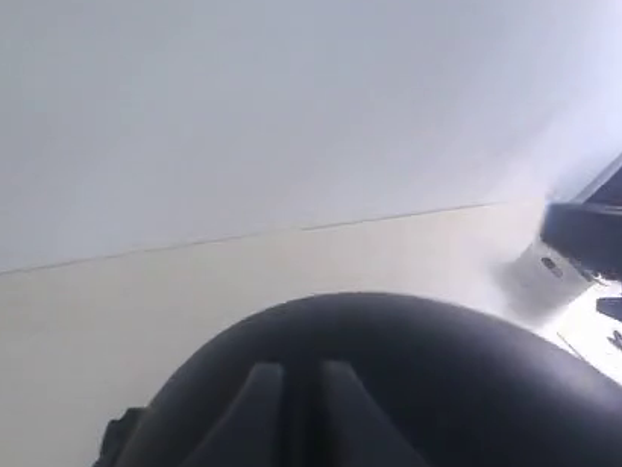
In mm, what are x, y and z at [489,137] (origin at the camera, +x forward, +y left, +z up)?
(1307, -311, 168)

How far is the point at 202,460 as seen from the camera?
0.275 ft

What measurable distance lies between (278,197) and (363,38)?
0.777ft

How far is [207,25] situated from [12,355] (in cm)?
30.5

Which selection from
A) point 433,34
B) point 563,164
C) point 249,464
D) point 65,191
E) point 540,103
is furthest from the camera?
point 563,164

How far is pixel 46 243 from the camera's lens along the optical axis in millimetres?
670

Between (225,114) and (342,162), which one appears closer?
(225,114)

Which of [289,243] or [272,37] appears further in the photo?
[289,243]

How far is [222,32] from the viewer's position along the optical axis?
61.5 centimetres

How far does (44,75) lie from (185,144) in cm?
19.2

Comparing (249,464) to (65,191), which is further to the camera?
(65,191)

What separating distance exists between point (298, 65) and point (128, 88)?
0.197m

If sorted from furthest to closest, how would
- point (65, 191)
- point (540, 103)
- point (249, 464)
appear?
point (540, 103) → point (65, 191) → point (249, 464)

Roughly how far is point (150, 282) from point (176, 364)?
10.7 cm

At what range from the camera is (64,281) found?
695 millimetres

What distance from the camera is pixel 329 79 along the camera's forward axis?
78.9cm

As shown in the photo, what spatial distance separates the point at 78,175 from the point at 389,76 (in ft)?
1.317

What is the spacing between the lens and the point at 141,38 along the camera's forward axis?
56.0cm

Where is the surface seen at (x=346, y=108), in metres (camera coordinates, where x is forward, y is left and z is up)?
(0.867, -0.041, 0.145)

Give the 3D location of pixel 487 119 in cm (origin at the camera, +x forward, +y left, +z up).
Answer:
(122.6, -28.9, 18.7)

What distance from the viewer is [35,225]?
64.2 centimetres

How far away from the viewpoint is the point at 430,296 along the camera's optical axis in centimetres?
113.0

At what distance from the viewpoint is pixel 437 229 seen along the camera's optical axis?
1357 mm
